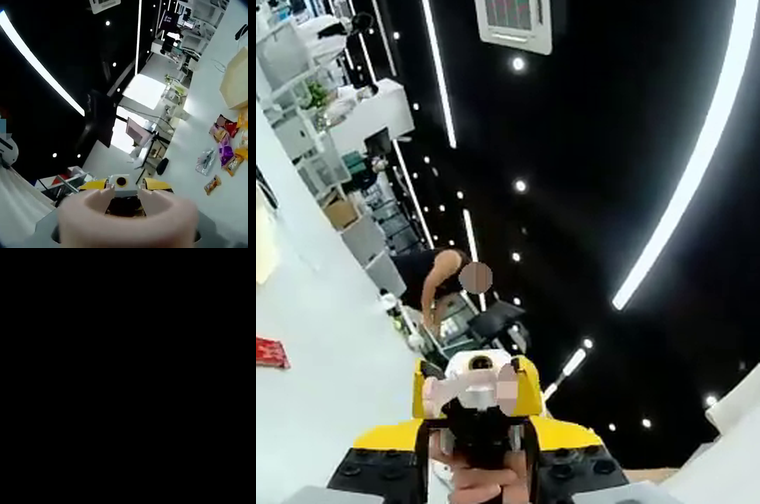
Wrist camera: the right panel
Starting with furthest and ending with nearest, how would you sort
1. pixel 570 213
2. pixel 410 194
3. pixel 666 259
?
pixel 410 194, pixel 570 213, pixel 666 259

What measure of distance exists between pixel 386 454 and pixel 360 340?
68.2cm

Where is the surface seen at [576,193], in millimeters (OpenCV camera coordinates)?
(728, -621, 3063)

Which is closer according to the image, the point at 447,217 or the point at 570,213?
the point at 570,213

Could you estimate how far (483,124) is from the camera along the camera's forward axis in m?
3.702

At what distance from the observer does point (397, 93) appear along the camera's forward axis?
4.227m

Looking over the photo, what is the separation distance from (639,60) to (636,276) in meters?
1.781

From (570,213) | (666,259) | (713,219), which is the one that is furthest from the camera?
(570,213)

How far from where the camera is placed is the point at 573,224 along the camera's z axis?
335.0cm

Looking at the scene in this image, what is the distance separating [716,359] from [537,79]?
320.1 cm

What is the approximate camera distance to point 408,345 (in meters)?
1.442

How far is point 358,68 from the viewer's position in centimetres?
459.3

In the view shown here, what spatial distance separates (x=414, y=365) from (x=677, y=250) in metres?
2.247

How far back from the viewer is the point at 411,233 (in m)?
4.861

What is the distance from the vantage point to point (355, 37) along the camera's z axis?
410.2 centimetres

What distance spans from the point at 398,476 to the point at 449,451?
0.508ft

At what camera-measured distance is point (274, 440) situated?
0.161 metres

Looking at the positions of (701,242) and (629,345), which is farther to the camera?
(629,345)

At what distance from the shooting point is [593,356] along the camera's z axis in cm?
419.2

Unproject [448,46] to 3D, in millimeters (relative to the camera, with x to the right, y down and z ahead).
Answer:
(-687, -2752, 3224)

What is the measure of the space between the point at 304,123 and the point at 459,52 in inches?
83.37

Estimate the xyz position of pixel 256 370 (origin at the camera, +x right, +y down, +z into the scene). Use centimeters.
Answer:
(-24.5, 11.2, 19.7)

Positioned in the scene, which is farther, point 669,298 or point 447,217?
point 447,217
